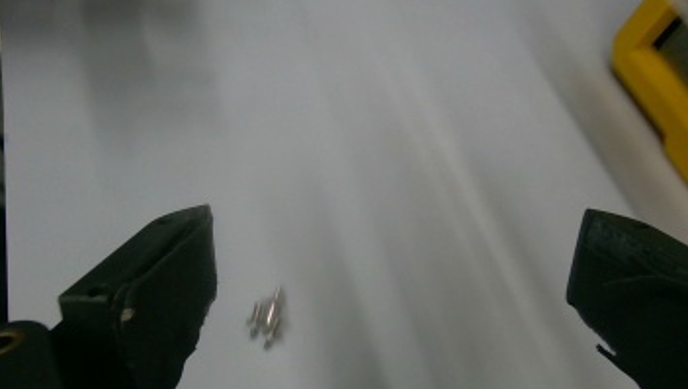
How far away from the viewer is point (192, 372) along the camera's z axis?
192mm

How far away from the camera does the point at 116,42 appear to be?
280mm

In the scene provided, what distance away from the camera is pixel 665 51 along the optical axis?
0.252m

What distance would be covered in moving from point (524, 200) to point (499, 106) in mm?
66

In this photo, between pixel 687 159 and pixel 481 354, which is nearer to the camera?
pixel 481 354

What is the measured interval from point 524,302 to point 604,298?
0.145m

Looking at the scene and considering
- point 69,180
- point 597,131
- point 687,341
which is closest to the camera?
point 687,341

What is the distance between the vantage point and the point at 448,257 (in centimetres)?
22.3

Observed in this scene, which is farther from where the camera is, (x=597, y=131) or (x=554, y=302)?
(x=597, y=131)

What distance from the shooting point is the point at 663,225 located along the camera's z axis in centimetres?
23.6

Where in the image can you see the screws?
(268, 317)

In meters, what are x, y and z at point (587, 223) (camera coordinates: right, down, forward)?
(0.049, 0.006, 0.085)

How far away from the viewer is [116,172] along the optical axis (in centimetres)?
23.7

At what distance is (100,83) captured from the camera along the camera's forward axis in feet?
0.867

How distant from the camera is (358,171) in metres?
0.244

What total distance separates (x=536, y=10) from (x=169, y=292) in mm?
328

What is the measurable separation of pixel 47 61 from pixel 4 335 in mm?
271

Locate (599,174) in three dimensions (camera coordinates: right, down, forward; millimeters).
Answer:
(151, -11, 249)
